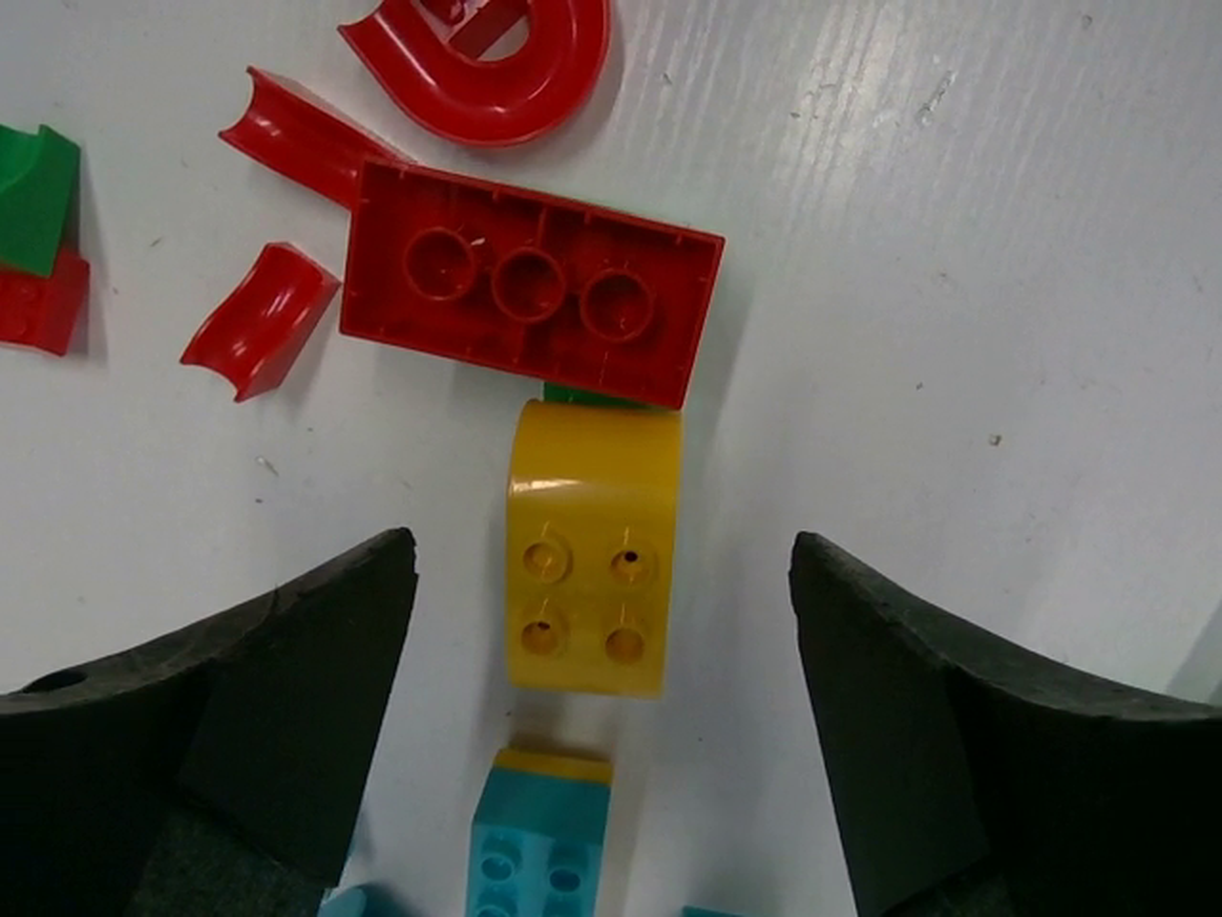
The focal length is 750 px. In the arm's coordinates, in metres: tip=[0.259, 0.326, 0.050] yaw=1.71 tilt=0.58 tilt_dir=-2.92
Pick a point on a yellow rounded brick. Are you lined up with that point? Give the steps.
Yellow rounded brick: at (592, 505)
Spot straight below the gripper: (599, 547)
Offset right in the image ≈ 0.000 m
Offset up in the image ≈ 0.013 m
Image right, in the arm's axes = (cos(yaw), sin(yaw)) = (cos(1.71), sin(1.71)) = (-0.139, 0.990)
Image up, in the arm's axes = (-sin(yaw), cos(yaw)) = (-0.990, -0.139)
Move = offset right * image right + offset up * image up = 0.000 * (-0.139, 0.990) + 0.013 * (-0.990, -0.139) = (-0.013, -0.002) m
New position = tip + move = (0.259, 0.326) + (-0.013, -0.002) = (0.246, 0.324) m
Length of the move = sqrt((-0.013)^2 + (-0.002)^2) = 0.013 m
Lined up (within 0.02 m)? 0.013 < 0.02, so yes
